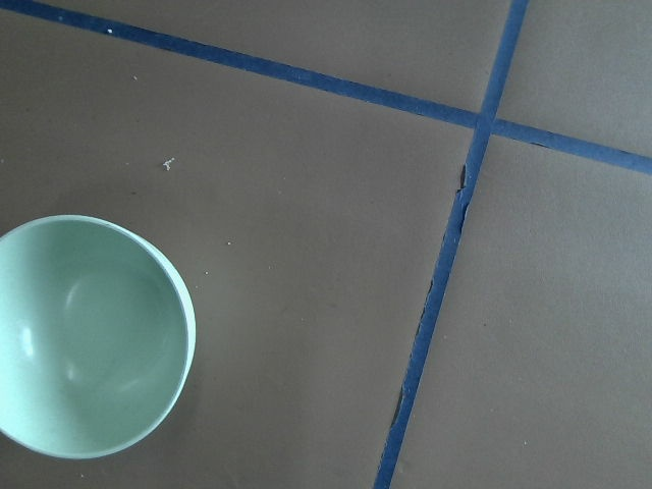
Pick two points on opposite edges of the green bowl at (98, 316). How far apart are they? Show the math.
Actual span: about 13.1 cm
Edge pixels: (97, 219), (97, 455)
Apparent span = 455 - 219 = 236 px
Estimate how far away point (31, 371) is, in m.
0.282
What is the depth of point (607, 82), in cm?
29.2
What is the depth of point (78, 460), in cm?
32.0
